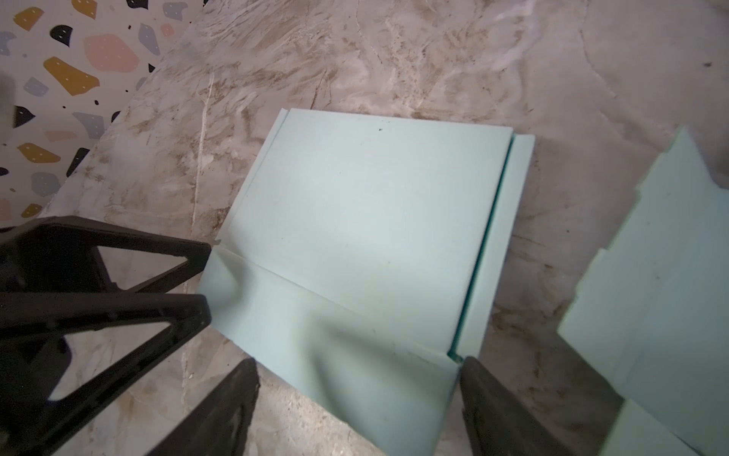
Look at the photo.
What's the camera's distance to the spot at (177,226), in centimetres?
25.3
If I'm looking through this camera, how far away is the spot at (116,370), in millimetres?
106
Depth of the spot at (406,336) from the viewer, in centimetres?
10.5
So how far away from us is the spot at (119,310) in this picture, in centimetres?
10.2
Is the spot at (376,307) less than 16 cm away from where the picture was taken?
Yep.
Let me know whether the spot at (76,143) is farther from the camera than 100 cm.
Nope.
